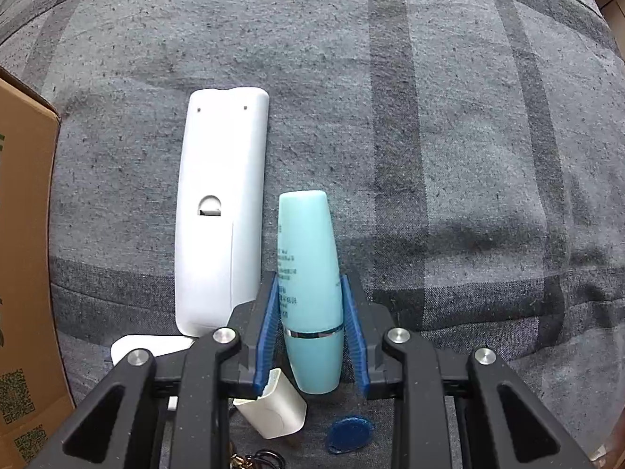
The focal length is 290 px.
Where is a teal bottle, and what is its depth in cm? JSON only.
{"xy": [310, 256], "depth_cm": 10.5}
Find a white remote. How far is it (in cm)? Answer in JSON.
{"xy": [220, 208], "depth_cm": 13.3}
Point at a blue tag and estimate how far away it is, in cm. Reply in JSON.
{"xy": [345, 435], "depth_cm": 12.7}
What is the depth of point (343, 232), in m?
0.143
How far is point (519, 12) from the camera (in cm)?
16.6
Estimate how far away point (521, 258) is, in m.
0.140
